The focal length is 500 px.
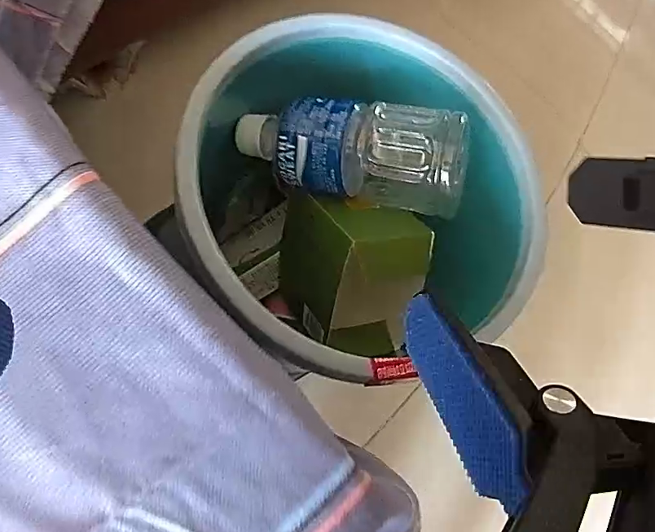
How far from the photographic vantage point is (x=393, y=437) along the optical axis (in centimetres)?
66.5

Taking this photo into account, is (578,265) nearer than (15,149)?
No

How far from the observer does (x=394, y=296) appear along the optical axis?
309 millimetres

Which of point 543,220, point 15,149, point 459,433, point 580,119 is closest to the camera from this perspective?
point 459,433

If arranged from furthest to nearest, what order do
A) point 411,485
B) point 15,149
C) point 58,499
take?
point 411,485 → point 15,149 → point 58,499

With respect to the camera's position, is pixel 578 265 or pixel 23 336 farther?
pixel 578 265

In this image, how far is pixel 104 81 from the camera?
67.6cm

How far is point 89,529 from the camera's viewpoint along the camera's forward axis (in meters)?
0.143

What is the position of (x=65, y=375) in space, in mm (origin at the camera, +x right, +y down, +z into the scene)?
(-88, 42, 156)

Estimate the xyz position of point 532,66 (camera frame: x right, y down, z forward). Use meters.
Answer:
(0.468, -0.399, 0.974)

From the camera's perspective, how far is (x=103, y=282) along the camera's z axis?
16.9cm

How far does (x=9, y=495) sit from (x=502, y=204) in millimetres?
319

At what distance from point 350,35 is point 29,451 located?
0.977ft

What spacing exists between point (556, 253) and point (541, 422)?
840mm

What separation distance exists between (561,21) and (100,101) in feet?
3.625

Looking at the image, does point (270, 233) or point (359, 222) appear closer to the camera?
point (359, 222)

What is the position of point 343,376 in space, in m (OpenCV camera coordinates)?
(0.009, 0.054, 0.240)

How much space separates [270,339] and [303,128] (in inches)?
5.27

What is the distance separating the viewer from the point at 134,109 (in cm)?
68.9

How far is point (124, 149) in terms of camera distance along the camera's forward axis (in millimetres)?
667

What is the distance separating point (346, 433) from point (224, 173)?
435mm

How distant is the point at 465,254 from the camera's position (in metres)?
0.367

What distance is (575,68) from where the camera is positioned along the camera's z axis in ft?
3.359
